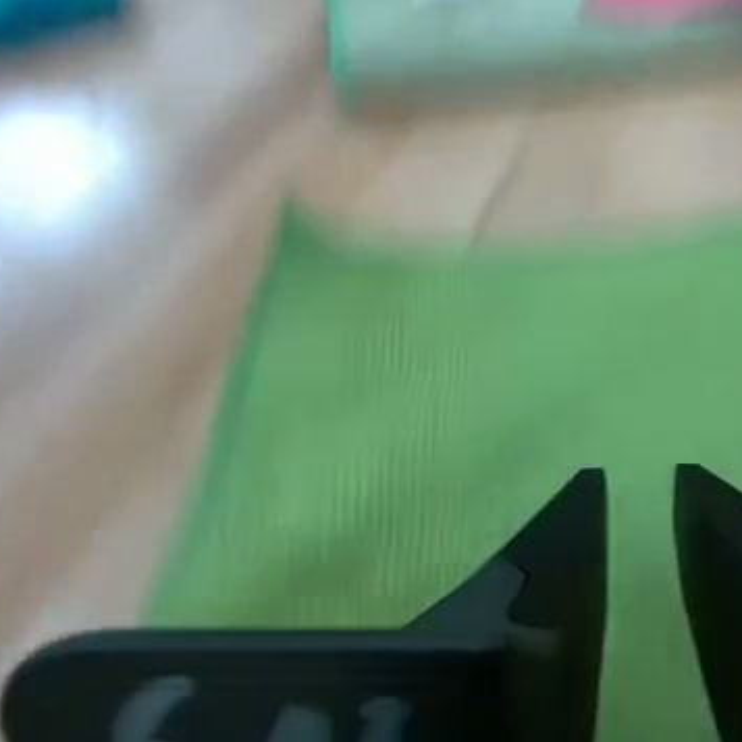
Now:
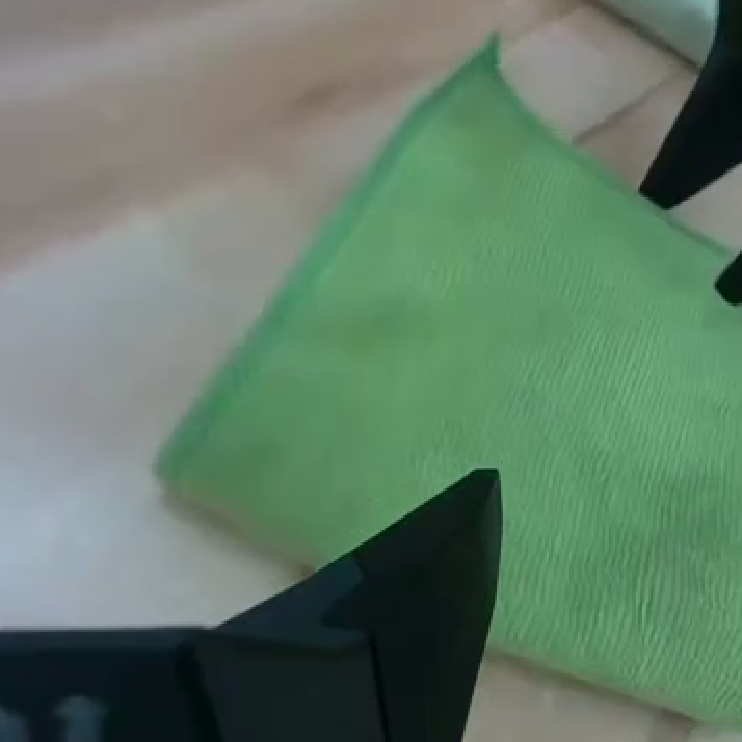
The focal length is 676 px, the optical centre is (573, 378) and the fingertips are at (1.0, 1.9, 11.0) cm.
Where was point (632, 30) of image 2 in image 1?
[464, 122]
